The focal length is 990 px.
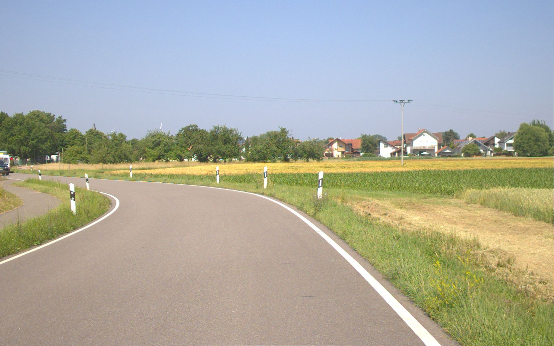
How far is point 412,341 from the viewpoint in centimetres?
795

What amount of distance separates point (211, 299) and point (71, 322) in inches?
67.3

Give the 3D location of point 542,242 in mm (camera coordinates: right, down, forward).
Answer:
(6440, 1741, 23847)

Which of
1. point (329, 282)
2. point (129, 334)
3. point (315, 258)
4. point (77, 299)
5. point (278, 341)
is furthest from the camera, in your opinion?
point (315, 258)

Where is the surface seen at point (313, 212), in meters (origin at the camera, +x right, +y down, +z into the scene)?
(1.00, 1.10, 25.47)

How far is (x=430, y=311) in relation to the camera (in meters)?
9.31

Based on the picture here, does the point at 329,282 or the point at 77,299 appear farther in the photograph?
the point at 329,282

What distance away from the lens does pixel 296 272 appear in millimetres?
12811

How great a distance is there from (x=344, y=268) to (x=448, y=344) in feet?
16.8

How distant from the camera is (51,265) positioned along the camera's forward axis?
15.2 metres

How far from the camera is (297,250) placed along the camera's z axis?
623 inches

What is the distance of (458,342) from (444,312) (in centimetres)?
100

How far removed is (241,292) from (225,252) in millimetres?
4851

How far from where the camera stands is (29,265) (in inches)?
601

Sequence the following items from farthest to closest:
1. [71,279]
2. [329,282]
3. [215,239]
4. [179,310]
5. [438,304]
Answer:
[215,239] → [71,279] → [329,282] → [179,310] → [438,304]

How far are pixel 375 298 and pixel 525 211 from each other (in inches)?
968

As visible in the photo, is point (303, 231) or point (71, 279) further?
point (303, 231)

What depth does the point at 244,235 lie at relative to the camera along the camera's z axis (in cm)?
1932

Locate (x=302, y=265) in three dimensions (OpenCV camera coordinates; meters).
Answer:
(0.38, 1.31, 13.53)

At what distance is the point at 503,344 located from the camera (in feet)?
23.3

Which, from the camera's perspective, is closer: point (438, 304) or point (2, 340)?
point (2, 340)

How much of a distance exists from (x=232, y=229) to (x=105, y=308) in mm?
10707

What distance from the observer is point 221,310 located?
9781mm
